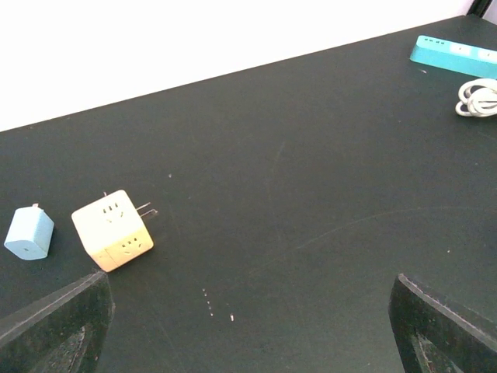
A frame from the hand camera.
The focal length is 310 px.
If you widened the canvas to add room next to the pale blue adapter @ (28, 238) on the side away from the plug @ (112, 232), which edge would you extend, right or left?
Left

If the image were mirrored left-to-right, which side would the pale blue adapter @ (28, 238) be on relative to the plug @ (112, 232), right or left?
Right

